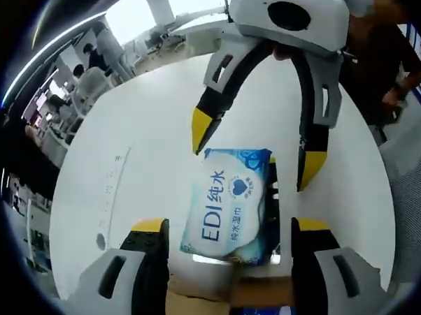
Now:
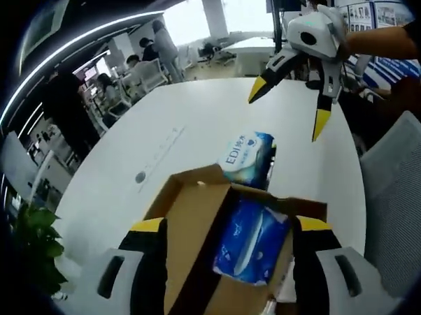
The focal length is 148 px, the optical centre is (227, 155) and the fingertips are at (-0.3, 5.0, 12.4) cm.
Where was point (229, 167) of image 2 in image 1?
[211, 248]
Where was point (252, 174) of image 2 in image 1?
[257, 250]
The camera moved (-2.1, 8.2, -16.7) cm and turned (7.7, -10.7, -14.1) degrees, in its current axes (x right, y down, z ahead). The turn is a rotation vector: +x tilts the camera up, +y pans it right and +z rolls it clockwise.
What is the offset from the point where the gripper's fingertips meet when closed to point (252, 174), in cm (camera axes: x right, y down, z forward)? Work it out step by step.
Same point in image 1: (257, 250)
Lens distortion: too large to triangulate
Depth by eye ≈ 27.1 cm
Right of the camera = (x - centre x) * depth / focal length = (252 - 227) * 27.1 / 148 = 4.6 cm
Down from the camera = (y - centre y) * depth / focal length = (174 - 155) * 27.1 / 148 = 3.5 cm
From the fingertips = (right, down, depth) - fingertips = (4.6, 3.5, 27.1) - (-0.3, 5.0, 12.4) = (4.9, -1.5, 14.7) cm
Is that point where the fingertips would close? no
